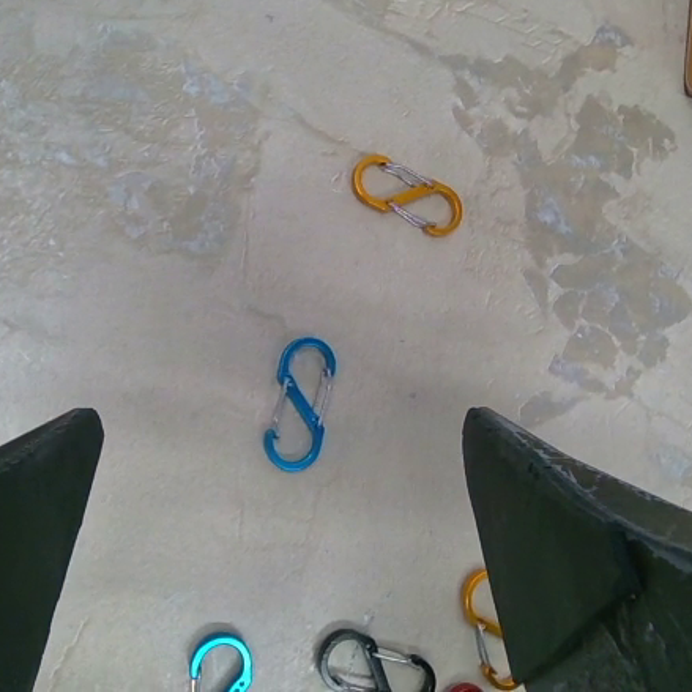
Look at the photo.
How far to go forward till I'm level with the orange S-shaped clip located at (420, 186)?
=> 135 millimetres ahead.
Euclidean distance, fingertips → the black clip located at (374, 653)?
=> It measures 142 millimetres.
Give the straight-line distance between the blue clip located at (311, 415) and the tool tip.
=> The gap is 92 millimetres.
